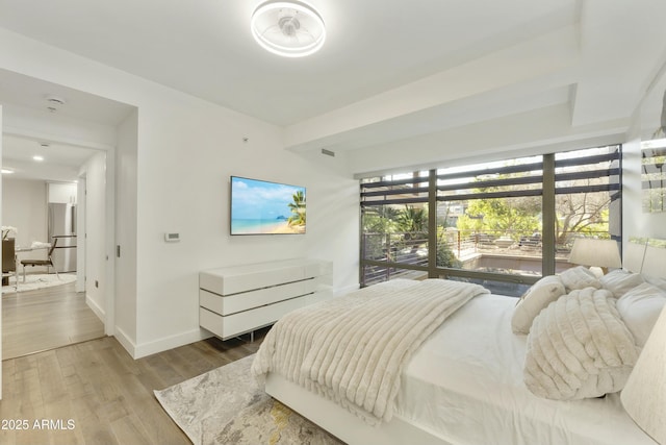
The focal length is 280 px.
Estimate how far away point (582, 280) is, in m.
1.81
